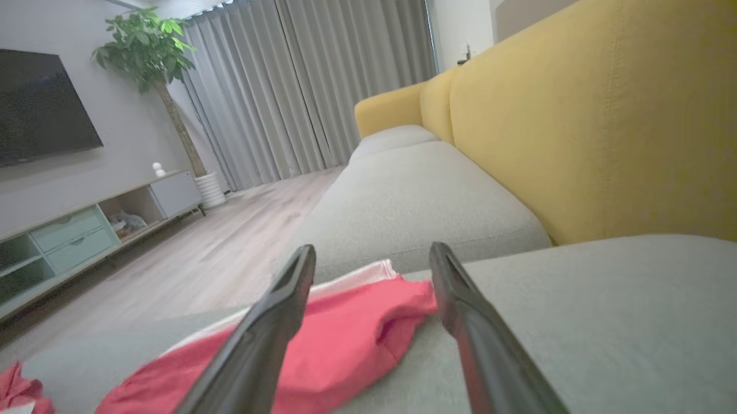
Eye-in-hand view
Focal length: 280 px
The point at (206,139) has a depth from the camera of 3.576 m.
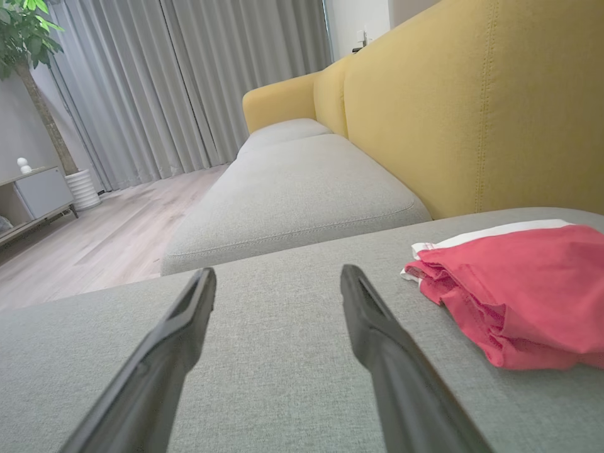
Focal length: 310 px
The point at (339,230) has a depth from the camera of 0.583 m.
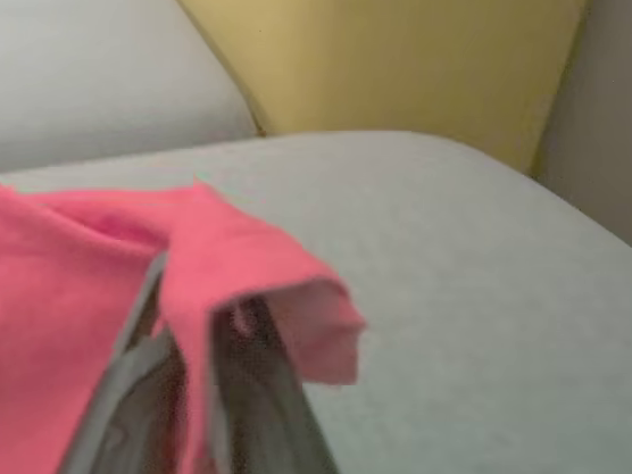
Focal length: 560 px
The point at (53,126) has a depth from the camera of 0.522 m.
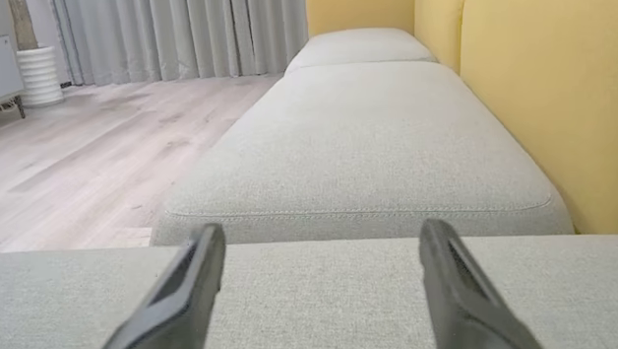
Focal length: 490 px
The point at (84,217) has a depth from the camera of 1.464 m.
